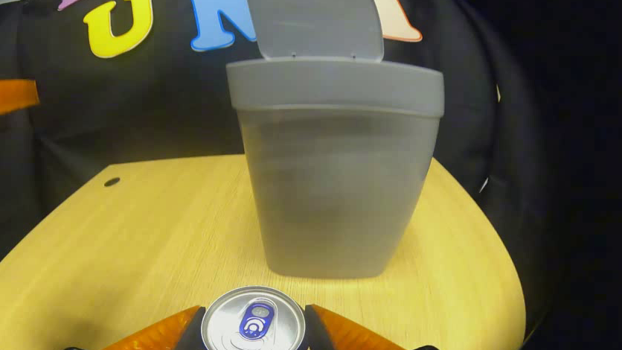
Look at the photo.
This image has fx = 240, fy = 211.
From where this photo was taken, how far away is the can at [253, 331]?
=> 10.5 centimeters
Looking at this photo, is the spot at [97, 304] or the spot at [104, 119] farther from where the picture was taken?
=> The spot at [104, 119]
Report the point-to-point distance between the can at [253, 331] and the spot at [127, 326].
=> 23.9 centimeters
